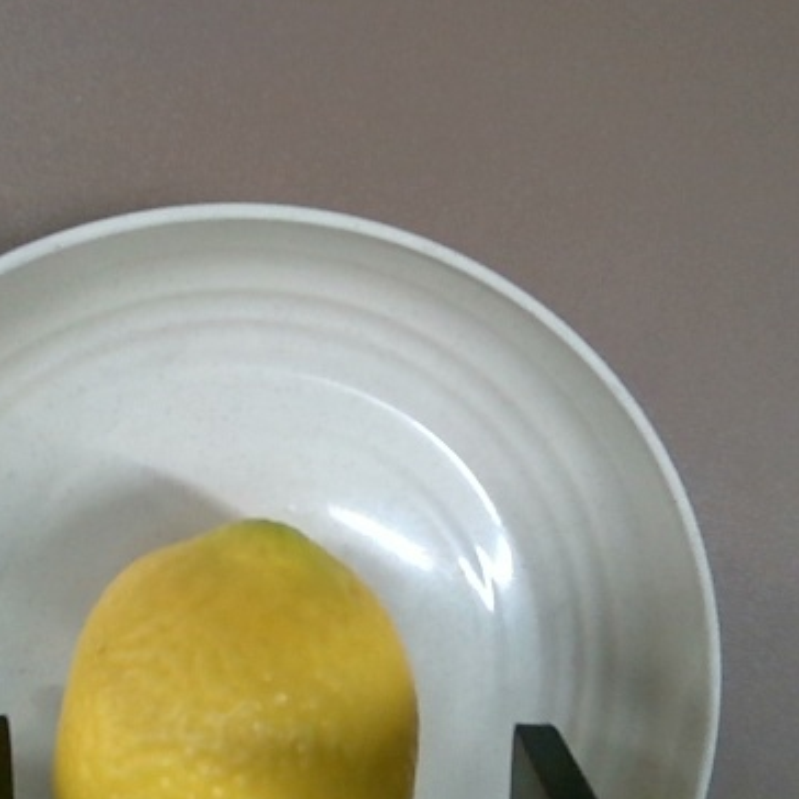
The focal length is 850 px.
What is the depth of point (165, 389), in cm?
16.8
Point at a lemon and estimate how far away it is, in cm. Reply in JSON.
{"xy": [238, 740], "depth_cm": 12.1}
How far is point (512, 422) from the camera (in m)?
0.180
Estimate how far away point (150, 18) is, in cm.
17.2
